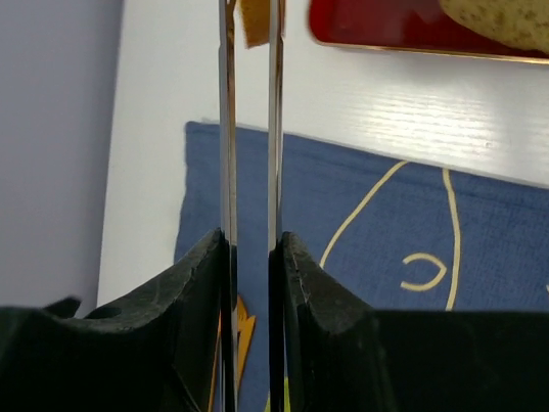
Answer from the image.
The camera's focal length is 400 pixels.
Distance of the spot at (x=403, y=66) from the lens? Roughly is fine.
=> 30 cm
Can you tell how far the spot at (x=542, y=77) is from the camera? Roughly is fine.
=> 24 cm
What distance separates the spot at (x=507, y=65) from the camera? Roughly is fine.
=> 25 cm
